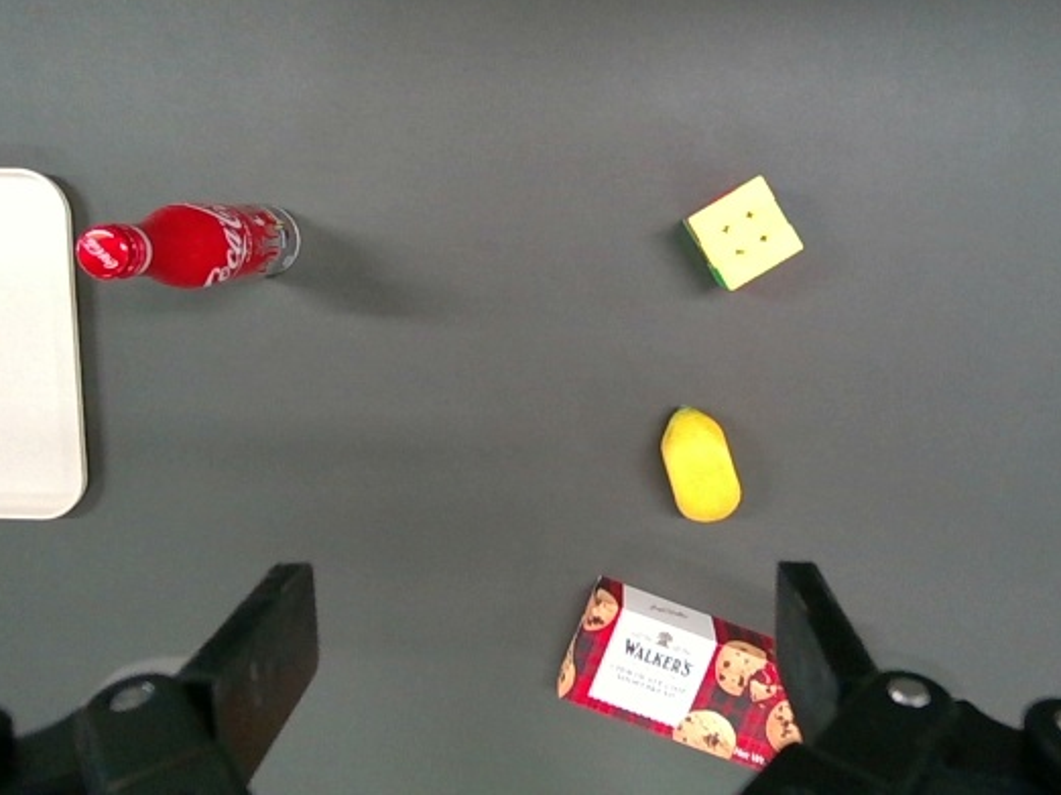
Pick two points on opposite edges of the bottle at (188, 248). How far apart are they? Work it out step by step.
Physical size ≈ 5.0 cm
Endpoints: (188, 204), (188, 287)
Apparent size = 287 - 204 = 83 px
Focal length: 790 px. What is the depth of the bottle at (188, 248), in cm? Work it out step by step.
Depth = focal length * physical size / apparent size = 790 * 5.0 / 83 = 47.6 cm
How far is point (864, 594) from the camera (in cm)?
59.9
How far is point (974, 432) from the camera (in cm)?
58.3
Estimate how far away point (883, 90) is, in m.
0.557
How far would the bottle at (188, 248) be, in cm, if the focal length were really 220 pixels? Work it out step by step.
Depth = focal length * physical size / apparent size = 220 * 5.0 / 83 = 13.3 cm
